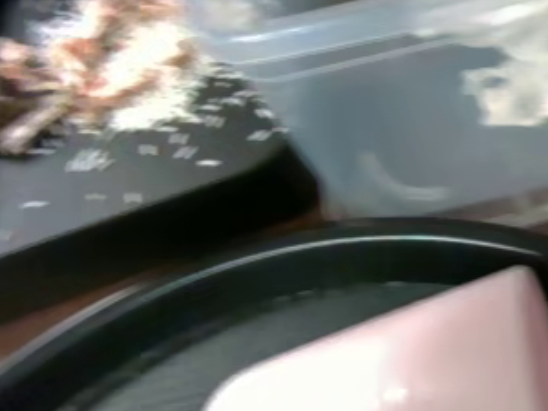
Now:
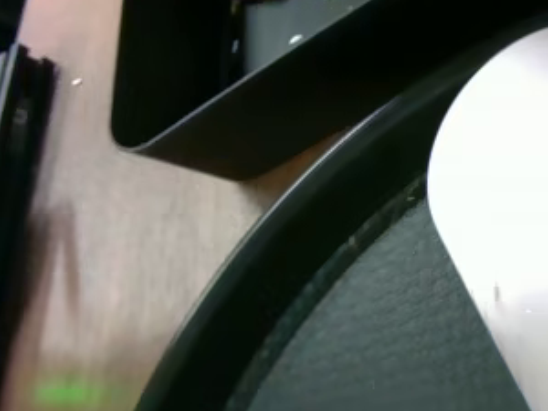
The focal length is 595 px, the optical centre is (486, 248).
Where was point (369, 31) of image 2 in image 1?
[106, 237]
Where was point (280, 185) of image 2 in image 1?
out of view
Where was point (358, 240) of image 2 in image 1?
[73, 410]
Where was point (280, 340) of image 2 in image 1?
out of view
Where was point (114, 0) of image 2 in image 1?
out of view
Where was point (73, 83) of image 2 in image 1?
out of view
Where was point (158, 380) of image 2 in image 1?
out of view
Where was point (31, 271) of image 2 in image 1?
out of view
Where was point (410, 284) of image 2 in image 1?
out of view
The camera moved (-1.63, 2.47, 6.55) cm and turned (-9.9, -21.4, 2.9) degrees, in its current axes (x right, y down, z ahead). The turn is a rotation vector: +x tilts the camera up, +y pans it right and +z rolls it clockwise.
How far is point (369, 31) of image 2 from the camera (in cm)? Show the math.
Same point in image 1: (106, 237)
Lens distortion: small
With the camera's turn undone = (106, 237) rotated by (9.9, 21.4, -2.9) degrees = (363, 152)
Disparity in y = 152 - 31 = 121 px
Pixels from centre = 152 - 248 = -96 px
Depth = (focal length * move down - pixels from centre * move ahead) / disparity = (595 * 2.47 - (-96) * 6.55) / 121 = (1469.65 - (-628.8)) / 121 = 2098.45 / 121 = 17.3 cm
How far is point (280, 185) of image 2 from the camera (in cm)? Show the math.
Same point in image 1: out of view, so can't triangulate
Estimated depth ≈ 22.2 cm
